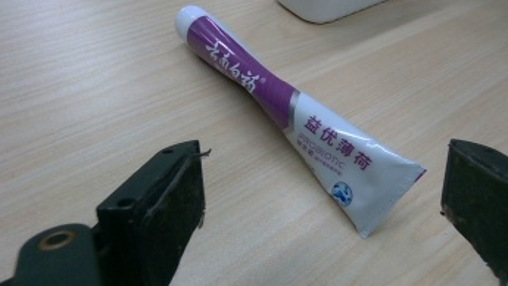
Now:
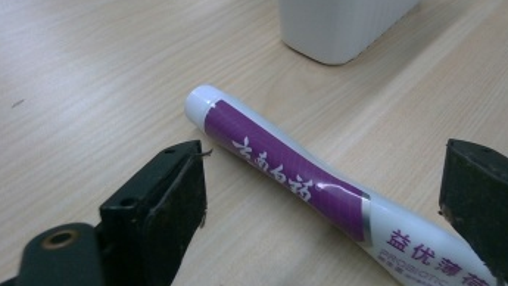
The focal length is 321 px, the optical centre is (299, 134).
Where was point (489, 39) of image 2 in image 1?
[453, 31]
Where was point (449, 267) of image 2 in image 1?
[346, 147]
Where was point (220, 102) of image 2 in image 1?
[203, 18]
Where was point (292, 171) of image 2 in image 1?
[245, 69]
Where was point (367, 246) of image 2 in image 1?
[289, 132]
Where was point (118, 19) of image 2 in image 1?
out of view
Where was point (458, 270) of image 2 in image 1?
[352, 149]
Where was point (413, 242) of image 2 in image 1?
[323, 125]
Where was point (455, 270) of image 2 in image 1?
[350, 149]
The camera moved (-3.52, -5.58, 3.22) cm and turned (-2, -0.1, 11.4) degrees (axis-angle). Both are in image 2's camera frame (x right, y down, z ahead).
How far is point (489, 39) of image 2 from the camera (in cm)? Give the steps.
Match in image 1: (453, 31)
Lens distortion: small
Without the rotation = (453, 31) rotated by (2, 0.1, -11.4) degrees = (431, -11)
Disparity in x = 431 - 489 = -58 px
Pixels from centre = 431 - 299 = 132 px
Depth = (focal length * move right - pixels from centre * move ahead) / disparity = (321 * (-3.52) - 132 * 3.22) / (-58) = (-1129.92 - 425.04) / (-58) = -1554.96 / (-58) = 26.8 cm
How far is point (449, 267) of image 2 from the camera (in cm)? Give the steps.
Match in image 1: (346, 147)
Lens distortion: small
Without the rotation = (346, 147) rotated by (2, 0.1, -11.4) degrees = (347, 126)
Disparity in y = 126 - 267 = -141 px
Pixels from centre = 126 - 134 = -8 px
Depth = (focal length * move down - pixels from centre * move ahead) / disparity = (321 * (-5.58) - (-8) * 3.22) / (-141) = (-1791.18 - (-25.76)) / (-141) = -1765.42 / (-141) = 12.5 cm
